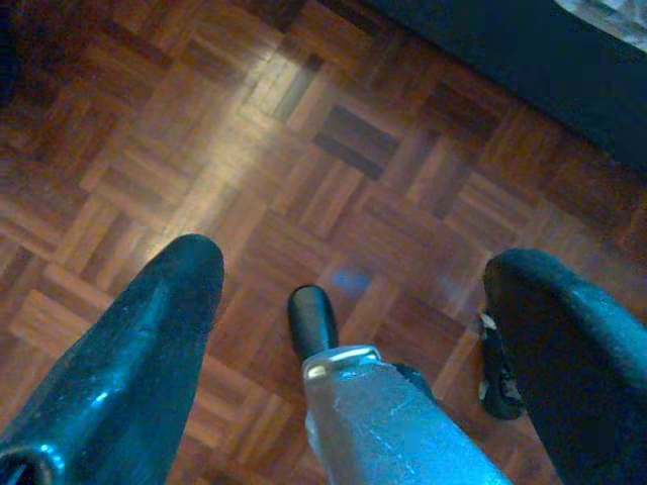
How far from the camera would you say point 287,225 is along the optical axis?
0.657m

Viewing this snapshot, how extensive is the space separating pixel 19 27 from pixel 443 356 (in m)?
0.859

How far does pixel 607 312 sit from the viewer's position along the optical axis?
6.8 cm

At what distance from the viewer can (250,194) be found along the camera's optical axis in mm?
652

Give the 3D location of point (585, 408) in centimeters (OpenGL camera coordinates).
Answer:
(4.2, -2.7, -6.6)

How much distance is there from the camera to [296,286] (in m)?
0.657

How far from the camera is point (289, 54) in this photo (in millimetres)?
656

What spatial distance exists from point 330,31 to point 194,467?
29.00 inches

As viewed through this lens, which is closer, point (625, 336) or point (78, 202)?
point (625, 336)

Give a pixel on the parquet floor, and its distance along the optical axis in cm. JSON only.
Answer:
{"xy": [302, 152], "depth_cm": 65.9}

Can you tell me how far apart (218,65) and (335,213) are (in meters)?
0.302

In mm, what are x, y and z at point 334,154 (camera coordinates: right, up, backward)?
(11, 143, -663)

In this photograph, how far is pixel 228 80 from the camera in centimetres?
65.1

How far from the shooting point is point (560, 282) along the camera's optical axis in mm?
77

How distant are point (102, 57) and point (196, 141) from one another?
0.200 m

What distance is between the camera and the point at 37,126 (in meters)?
0.639

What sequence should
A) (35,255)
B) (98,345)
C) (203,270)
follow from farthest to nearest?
(35,255) → (203,270) → (98,345)
